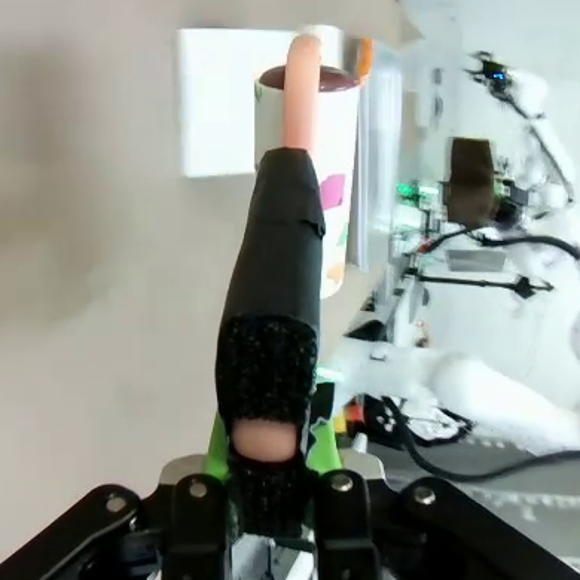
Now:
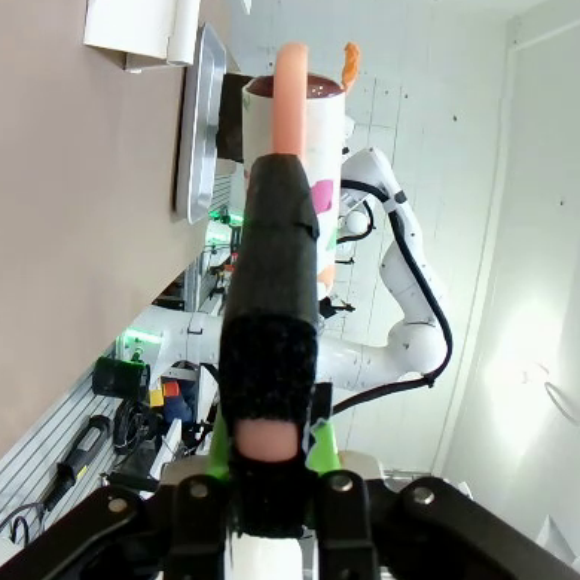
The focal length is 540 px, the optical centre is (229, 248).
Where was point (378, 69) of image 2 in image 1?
[561, 18]
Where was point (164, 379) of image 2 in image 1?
[346, 408]
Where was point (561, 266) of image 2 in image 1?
out of view
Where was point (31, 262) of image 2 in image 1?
[148, 449]
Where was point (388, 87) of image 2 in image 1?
[574, 37]
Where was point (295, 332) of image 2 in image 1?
on the gripper
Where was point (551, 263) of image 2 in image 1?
out of view
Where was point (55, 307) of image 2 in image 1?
hidden
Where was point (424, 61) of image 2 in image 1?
out of view
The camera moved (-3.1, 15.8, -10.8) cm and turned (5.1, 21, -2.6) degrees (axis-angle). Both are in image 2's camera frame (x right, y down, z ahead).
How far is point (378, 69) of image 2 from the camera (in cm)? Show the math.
Match in image 1: (561, 18)
Lens distortion: too large to triangulate
Estimated depth ≈ 378.1 cm
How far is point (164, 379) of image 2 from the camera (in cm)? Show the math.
Match in image 1: (346, 408)
Lens distortion: too large to triangulate
Estimated depth ≈ 134.7 cm
